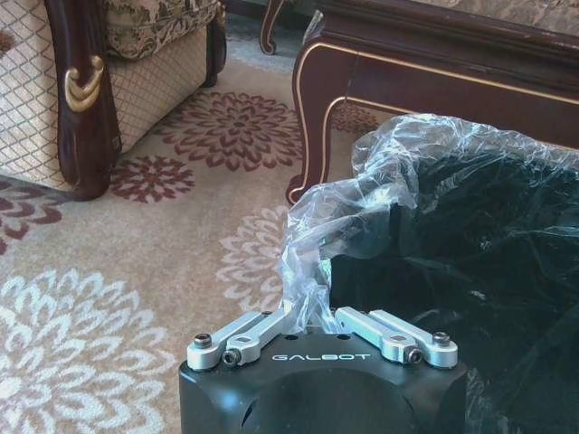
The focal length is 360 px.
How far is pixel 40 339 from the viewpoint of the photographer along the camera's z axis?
571mm

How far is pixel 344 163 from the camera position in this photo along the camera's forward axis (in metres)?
1.156

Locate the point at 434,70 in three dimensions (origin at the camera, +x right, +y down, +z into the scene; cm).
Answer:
(27.7, -29.2, 67.9)

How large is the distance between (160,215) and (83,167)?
7.48 inches

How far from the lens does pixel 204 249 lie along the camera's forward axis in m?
0.779

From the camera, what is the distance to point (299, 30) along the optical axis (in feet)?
7.828

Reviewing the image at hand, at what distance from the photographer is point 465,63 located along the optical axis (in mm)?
662

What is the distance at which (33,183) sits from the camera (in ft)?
2.757

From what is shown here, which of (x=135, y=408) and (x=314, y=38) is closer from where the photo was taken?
(x=135, y=408)

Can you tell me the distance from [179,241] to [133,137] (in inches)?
14.02

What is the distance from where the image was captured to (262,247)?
2.665 feet

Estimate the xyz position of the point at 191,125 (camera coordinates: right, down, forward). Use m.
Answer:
(-0.328, -0.322, 1.180)

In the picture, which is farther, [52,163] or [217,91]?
[217,91]

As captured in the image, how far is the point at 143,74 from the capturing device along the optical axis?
35.63 inches

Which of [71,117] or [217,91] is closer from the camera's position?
[71,117]

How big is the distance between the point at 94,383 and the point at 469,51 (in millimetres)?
843

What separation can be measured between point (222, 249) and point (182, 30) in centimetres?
60.9

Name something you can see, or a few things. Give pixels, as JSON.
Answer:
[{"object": "liner", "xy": [362, 200]}]
